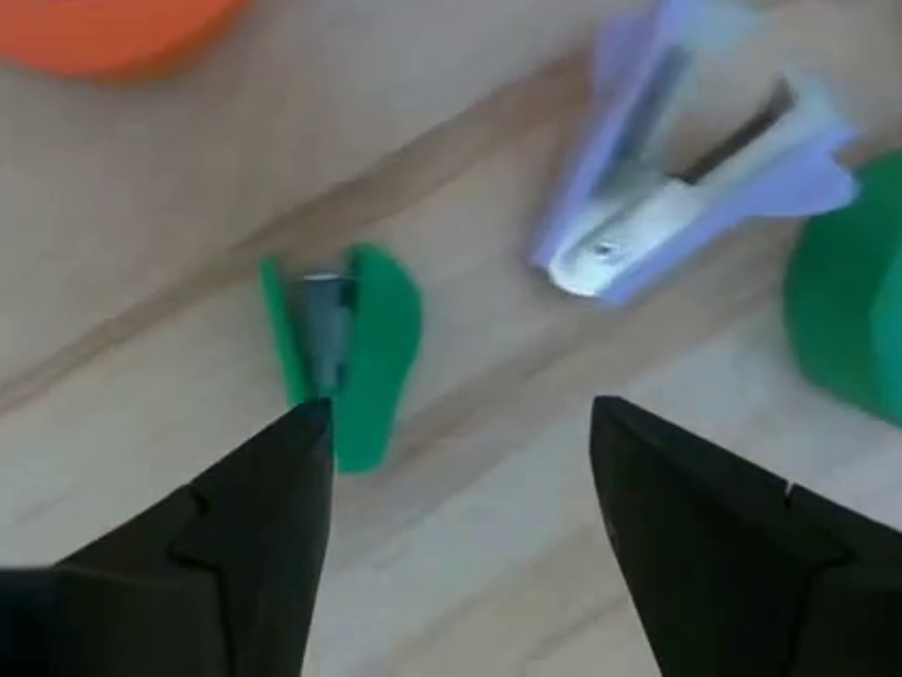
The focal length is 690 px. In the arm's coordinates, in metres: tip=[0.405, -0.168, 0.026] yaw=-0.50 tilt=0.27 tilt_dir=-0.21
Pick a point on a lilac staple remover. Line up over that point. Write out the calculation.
Lilac staple remover: pixel (612, 240)
Spot straight below the gripper: (409, 359)
Gap right in the image ≈ 0.034 m
Gap up in the image ≈ 0.025 m
Image right, in the arm's axes = (cos(yaw), sin(yaw)) = (cos(-0.50), sin(-0.50)) = (0.878, -0.479)
Image up, in the arm's axes = (-sin(yaw), cos(yaw)) = (0.479, 0.878)
Move = gap right * image right + gap up * image up = 0.034 * (0.878, -0.479) + 0.025 * (0.479, 0.878) = (0.042, 0.006) m
Goal = tip + move = (0.405, -0.168) + (0.042, 0.006) = (0.447, -0.162) m
Distance to move = sqrt(0.042^2 + 0.006^2) = 0.042 m
Lined up already (within 0.02 m)? 0.042 >= 0.02, so no
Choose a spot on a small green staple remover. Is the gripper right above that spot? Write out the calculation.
Small green staple remover: pixel (340, 344)
Spot straight below the gripper: (409, 359)
Gap right in the image ≈ -0.016 m
Gap up in the image ≈ 0.010 m
Image right, in the arm's axes = (cos(yaw), sin(yaw)) = (cos(-0.50), sin(-0.50)) = (0.878, -0.479)
Image up, in the arm's axes = (-sin(yaw), cos(yaw)) = (0.479, 0.878)
Move = gap right * image right + gap up * image up = -0.016 * (0.878, -0.479) + 0.010 * (0.479, 0.878) = (-0.009, 0.016) m
Goal = tip + move = (0.405, -0.168) + (-0.009, 0.016) = (0.396, -0.152) m
Distance to move = sqrt((-0.009)^2 + 0.016^2) = 0.018 m
Lined up (within 0.02 m)? 0.018 < 0.02, so yes
